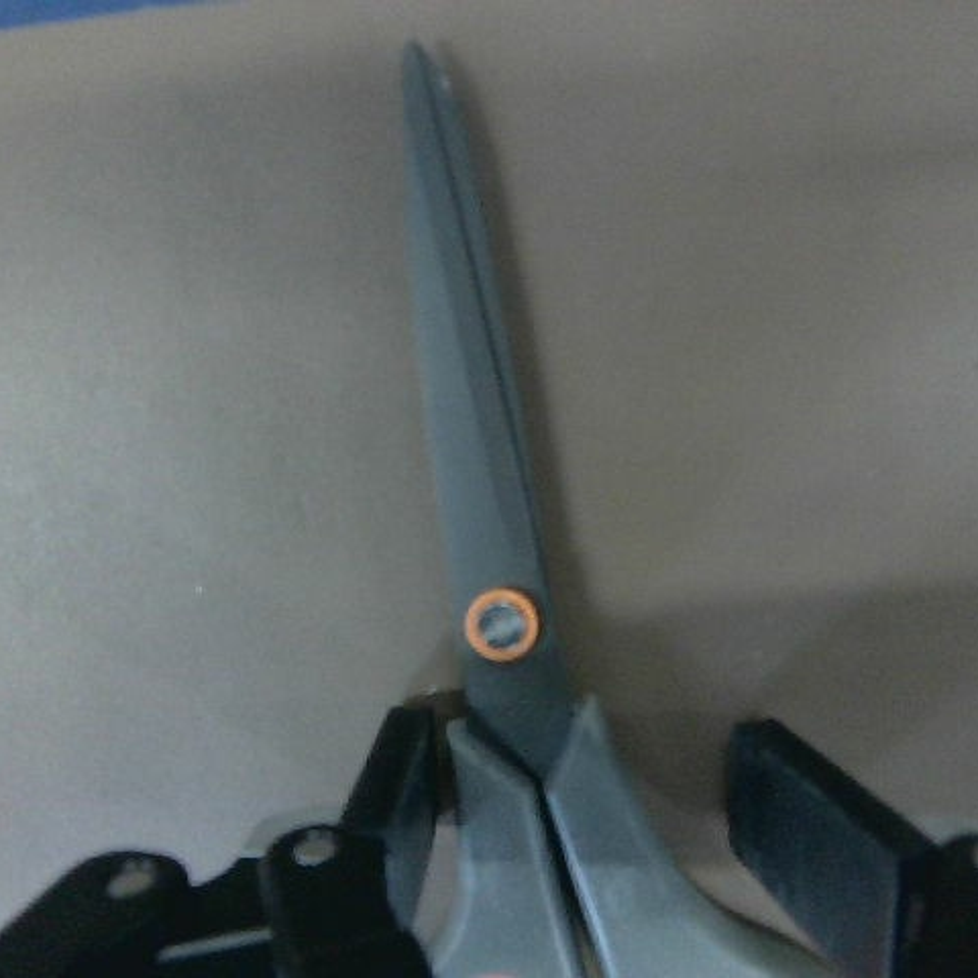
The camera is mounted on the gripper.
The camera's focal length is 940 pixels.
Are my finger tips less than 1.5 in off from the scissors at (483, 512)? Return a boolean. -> False
